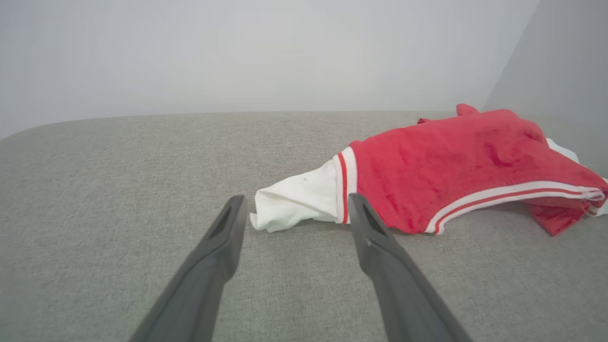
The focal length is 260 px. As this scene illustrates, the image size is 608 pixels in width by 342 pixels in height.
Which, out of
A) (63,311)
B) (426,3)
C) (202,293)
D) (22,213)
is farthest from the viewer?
(426,3)

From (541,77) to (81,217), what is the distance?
3.634 ft

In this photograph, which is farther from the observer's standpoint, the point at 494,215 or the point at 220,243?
the point at 494,215

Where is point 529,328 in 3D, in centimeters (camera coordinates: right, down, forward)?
(16.4, 11.4, 17.4)

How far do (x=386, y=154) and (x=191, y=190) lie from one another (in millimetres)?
184

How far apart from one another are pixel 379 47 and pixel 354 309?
540mm

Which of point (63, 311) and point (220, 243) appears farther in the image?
point (63, 311)

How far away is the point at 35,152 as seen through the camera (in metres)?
0.29

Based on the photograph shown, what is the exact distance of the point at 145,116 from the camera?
374mm

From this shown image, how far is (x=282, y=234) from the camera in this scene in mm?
213

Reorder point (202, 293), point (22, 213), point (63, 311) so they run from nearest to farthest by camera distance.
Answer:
point (202, 293) → point (63, 311) → point (22, 213)

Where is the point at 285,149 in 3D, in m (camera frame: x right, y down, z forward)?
(-0.022, -0.026, 0.309)

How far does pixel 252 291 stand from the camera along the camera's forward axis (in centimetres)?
17.7

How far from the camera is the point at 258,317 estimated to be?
165 millimetres

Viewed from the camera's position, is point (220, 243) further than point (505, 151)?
No

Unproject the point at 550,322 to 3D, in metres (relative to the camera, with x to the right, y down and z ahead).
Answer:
(0.184, 0.113, 0.178)

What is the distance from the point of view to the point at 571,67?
2.419 feet

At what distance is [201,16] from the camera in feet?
1.48

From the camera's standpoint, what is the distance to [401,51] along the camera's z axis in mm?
568

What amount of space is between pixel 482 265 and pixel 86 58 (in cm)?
66.3

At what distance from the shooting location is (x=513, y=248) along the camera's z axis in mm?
222

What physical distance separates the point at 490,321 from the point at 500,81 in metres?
0.80

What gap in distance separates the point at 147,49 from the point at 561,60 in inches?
42.44
